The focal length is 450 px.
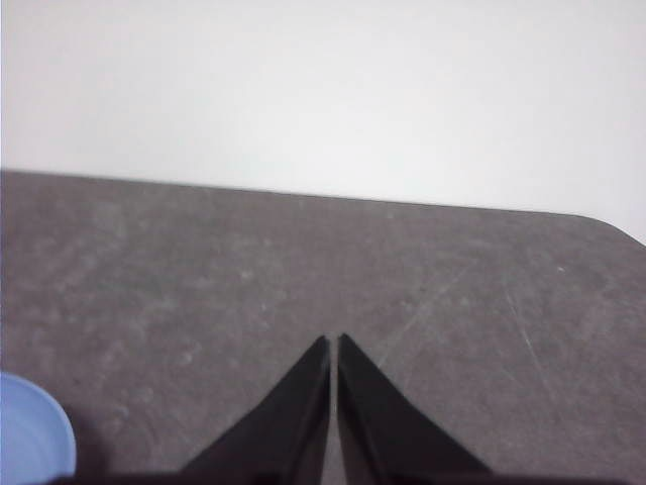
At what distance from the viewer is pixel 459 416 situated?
32.7 centimetres

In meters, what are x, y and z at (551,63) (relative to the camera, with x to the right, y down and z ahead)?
(0.319, -0.257, 0.661)

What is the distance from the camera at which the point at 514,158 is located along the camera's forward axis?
2.369ft

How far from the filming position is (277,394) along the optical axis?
90 millimetres

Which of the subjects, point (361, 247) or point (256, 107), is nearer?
point (361, 247)

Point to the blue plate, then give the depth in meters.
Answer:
(30, 440), 0.258 meters

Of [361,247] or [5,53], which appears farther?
[5,53]

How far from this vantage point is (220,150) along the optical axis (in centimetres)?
69.7

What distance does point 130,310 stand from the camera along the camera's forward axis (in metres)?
0.399

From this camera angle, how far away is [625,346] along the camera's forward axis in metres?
0.436

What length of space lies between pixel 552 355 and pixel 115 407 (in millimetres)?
356

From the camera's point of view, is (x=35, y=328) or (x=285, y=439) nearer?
(x=285, y=439)

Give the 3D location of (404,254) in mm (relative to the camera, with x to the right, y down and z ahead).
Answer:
(92, 16, 569)

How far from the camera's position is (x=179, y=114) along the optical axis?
67.2 centimetres

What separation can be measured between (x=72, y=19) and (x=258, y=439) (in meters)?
0.715

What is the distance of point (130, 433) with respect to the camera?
0.929 feet

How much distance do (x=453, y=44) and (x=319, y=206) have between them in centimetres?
29.8

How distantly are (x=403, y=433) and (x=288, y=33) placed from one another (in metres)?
0.644
